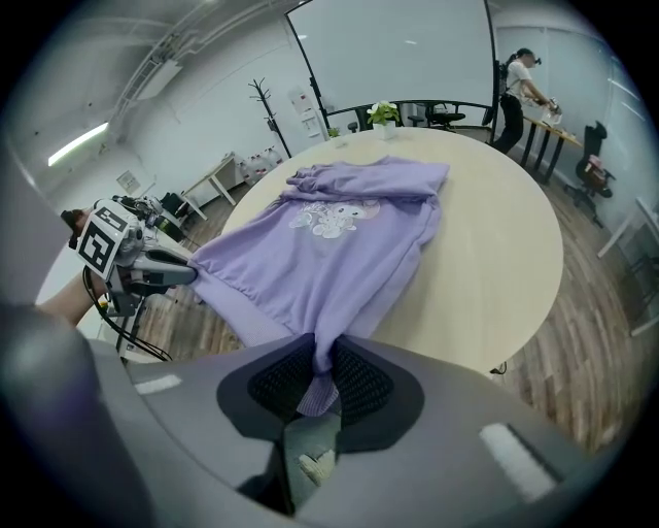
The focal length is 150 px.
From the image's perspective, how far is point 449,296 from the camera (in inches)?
6.35

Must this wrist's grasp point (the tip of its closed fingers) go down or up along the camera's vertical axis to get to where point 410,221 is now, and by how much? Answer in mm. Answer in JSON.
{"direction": "up", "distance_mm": 105}

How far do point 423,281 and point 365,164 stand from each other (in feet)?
1.266

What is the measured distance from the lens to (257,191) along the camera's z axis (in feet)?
1.829

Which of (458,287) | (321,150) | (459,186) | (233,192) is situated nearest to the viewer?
(458,287)

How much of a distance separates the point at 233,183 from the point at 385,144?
3.768 metres

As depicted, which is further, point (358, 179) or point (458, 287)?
point (358, 179)

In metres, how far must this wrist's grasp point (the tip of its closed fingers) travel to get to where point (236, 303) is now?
0.123

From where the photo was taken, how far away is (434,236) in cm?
21.3

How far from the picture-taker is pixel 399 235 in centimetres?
17.8

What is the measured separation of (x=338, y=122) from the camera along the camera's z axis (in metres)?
2.246

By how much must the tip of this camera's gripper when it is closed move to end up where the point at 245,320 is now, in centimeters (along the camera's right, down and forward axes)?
(-8.2, 1.3, 4.8)

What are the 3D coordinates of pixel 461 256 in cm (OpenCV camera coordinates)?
(19.3, -0.5, 18.2)

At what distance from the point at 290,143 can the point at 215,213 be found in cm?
207.3

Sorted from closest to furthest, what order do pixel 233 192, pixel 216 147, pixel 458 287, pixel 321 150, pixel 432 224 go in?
pixel 458 287, pixel 432 224, pixel 321 150, pixel 216 147, pixel 233 192

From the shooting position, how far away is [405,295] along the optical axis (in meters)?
0.183

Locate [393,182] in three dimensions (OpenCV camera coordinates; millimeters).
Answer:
(109, -127, 227)

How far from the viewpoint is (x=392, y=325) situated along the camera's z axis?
0.550ft

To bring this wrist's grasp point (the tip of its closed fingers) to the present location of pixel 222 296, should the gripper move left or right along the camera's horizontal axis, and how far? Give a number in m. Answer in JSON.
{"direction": "left", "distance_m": 0.132}

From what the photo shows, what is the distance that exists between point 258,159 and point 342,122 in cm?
169.7

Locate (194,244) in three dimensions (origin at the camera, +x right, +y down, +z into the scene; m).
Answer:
(-2.488, -0.279, 2.403)

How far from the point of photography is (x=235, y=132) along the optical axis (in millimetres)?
2215

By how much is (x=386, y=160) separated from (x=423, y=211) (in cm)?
24.6

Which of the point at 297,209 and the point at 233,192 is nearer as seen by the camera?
the point at 297,209

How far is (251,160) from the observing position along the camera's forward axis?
8.561 ft

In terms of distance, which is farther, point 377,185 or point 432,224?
point 377,185

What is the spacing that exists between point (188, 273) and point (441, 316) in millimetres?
362
